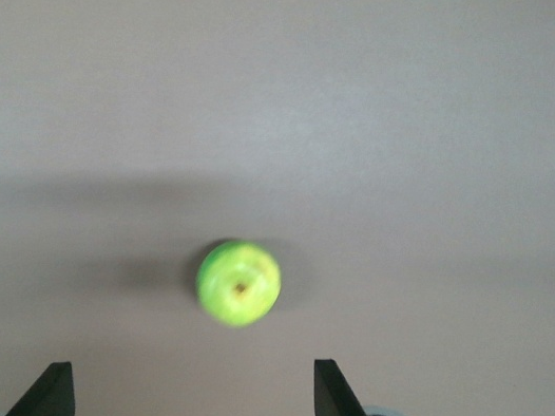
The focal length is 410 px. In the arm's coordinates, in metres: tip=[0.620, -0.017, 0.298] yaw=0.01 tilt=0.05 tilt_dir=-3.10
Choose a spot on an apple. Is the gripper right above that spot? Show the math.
Apple: pixel (237, 275)
Spot straight below the gripper: (220, 252)
Error right in the picture: about 0.016 m
Error up in the picture: about -0.018 m
Picture right, in the arm's axes = (cos(yaw), sin(yaw)) = (cos(0.01), sin(0.01)) = (1.000, 0.010)
Picture up, in the arm's axes = (-sin(yaw), cos(yaw)) = (-0.010, 1.000)
Move = error right * picture right + error up * picture up = 0.016 * (1.000, 0.010) + (-0.018) * (-0.010, 1.000) = (0.016, -0.018) m
Goal = tip + move = (0.620, -0.017) + (0.016, -0.018) = (0.636, -0.035) m
Length of the move = sqrt(0.016^2 + (-0.018)^2) = 0.024 m
Lined up (within 0.02 m)? 0.024 >= 0.02, so no
